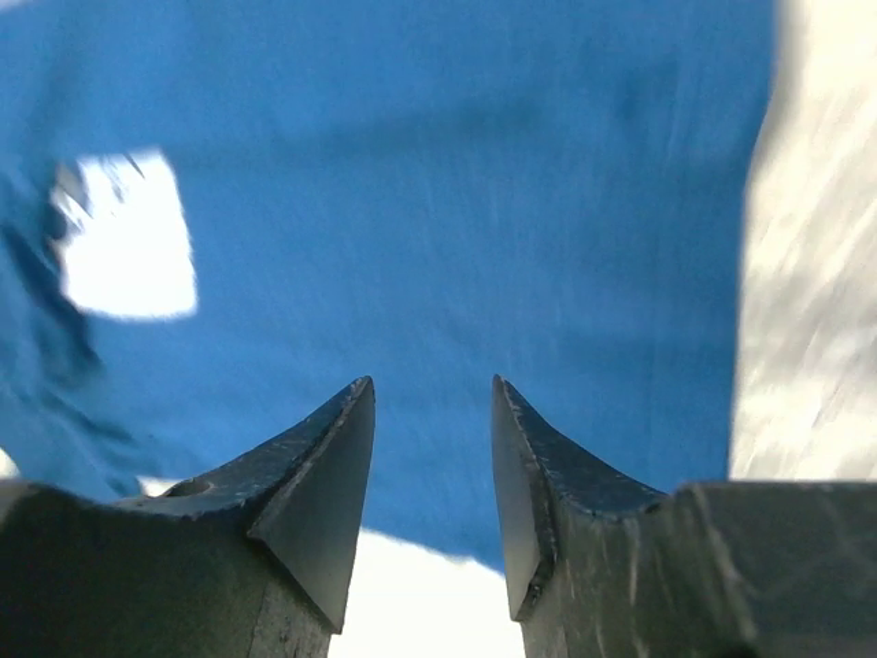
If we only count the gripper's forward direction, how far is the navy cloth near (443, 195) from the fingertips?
92 millimetres
